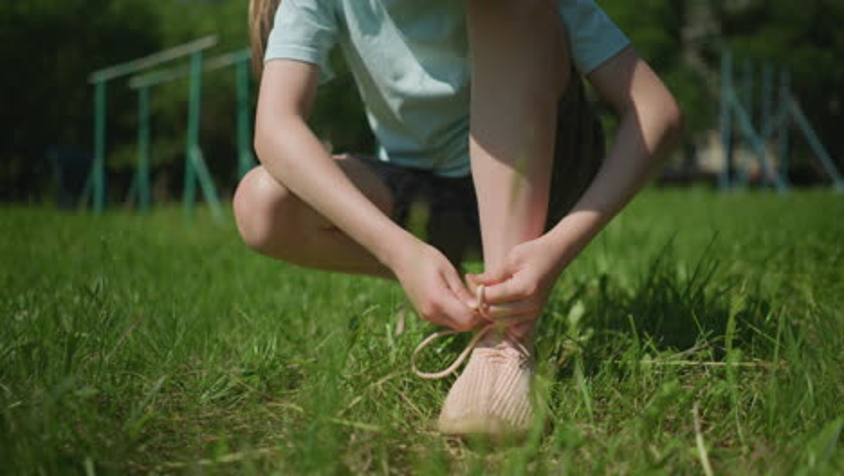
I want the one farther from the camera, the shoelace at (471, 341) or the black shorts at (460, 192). black shorts
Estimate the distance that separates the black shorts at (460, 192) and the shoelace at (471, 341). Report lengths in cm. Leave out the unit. 27.1
